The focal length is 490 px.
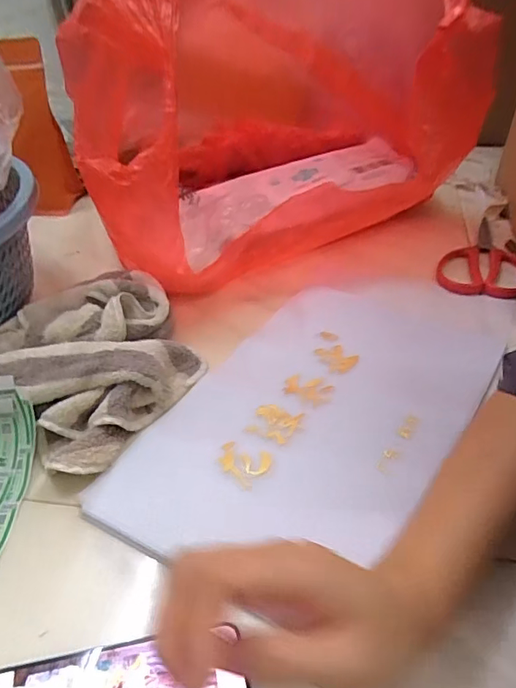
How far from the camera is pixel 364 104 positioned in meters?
0.841

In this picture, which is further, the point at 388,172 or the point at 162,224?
the point at 388,172

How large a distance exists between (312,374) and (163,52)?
281mm

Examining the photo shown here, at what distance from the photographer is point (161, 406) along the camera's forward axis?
422 mm

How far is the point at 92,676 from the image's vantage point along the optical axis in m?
0.237

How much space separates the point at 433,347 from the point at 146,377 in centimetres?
26.7

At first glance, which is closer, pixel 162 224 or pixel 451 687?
pixel 451 687

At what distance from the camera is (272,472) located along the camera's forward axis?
0.357m

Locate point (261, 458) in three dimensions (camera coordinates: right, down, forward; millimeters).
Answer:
(4, 93, 367)

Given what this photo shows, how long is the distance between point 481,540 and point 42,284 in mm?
545

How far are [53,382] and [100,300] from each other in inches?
4.41

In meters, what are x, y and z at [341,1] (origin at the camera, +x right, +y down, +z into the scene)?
(0.099, -0.375, 0.666)

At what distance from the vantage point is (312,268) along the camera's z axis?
0.593 meters

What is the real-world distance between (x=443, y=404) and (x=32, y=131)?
0.667 meters

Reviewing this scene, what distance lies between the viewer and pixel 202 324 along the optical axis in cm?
53.0

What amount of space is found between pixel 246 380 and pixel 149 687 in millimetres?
257

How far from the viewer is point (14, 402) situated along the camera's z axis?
0.374 m

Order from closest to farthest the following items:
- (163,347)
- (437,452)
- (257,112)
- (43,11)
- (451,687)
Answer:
(451,687) < (437,452) < (163,347) < (257,112) < (43,11)

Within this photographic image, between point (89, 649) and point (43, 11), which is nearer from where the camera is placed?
point (89, 649)

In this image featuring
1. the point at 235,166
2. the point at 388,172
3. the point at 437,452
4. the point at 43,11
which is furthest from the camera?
the point at 43,11

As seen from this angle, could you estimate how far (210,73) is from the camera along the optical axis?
83.5 cm

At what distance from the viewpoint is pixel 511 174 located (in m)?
0.702

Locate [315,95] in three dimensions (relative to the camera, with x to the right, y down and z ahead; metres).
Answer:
(0.090, -0.354, 0.842)
